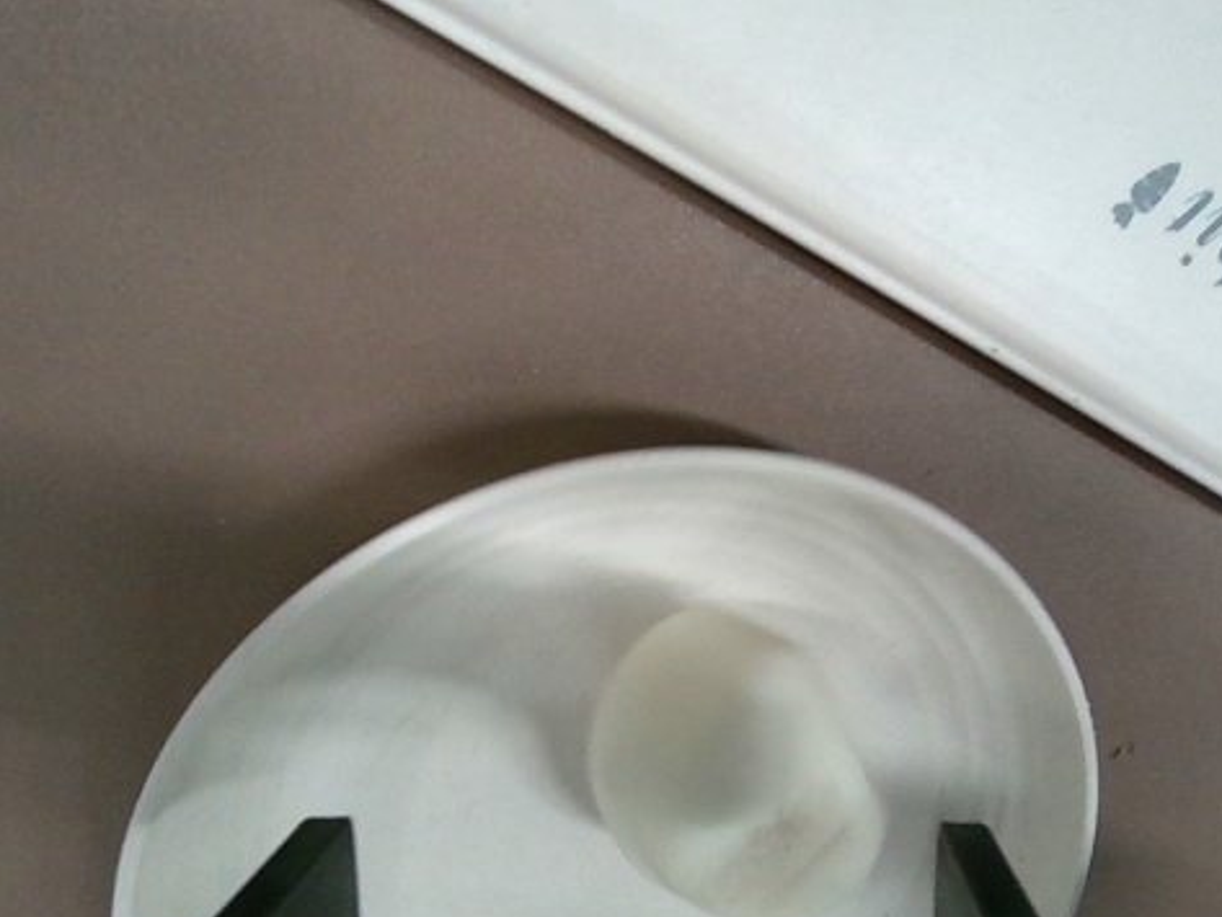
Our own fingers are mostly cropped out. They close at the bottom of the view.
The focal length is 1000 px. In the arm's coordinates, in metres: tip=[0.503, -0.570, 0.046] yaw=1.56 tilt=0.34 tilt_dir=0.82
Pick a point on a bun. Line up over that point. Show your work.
Bun: at (727, 760)
Going straight down, the gripper lands at: (613, 775)
Error right in the image ≈ 0.021 m
Error up in the image ≈ 0.006 m
Image right, in the arm's axes = (cos(yaw), sin(yaw)) = (cos(1.56), sin(1.56)) = (0.011, 1.000)
Image up, in the arm's axes = (-sin(yaw), cos(yaw)) = (-1.000, 0.011)
Move = error right × image right + error up × image up = 0.021 × (0.011, 1.000) + 0.006 × (-1.000, 0.011) = (-0.006, 0.021) m
Goal = tip + move = (0.503, -0.570) + (-0.006, 0.021) = (0.497, -0.549) m
Length of the move = √((-0.006)² + 0.021²) = 0.022 m
Lined up before moving (within 0.02 m)? 0.022 ≥ 0.02, so no
